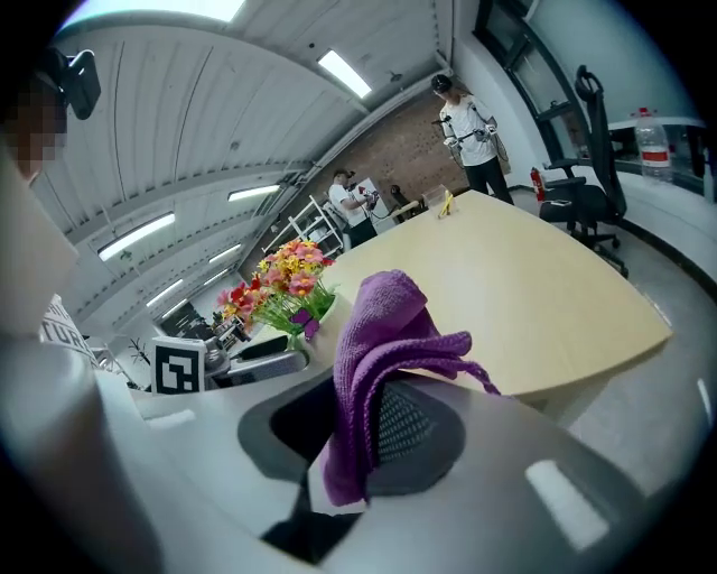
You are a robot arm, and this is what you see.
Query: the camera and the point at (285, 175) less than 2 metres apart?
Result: No
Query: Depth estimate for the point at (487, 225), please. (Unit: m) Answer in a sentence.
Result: The depth is 0.35 metres.
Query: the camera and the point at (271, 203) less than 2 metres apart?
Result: No
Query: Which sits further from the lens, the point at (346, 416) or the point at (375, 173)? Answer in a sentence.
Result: My answer is the point at (375, 173).
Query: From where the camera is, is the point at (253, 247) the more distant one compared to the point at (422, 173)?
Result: Yes
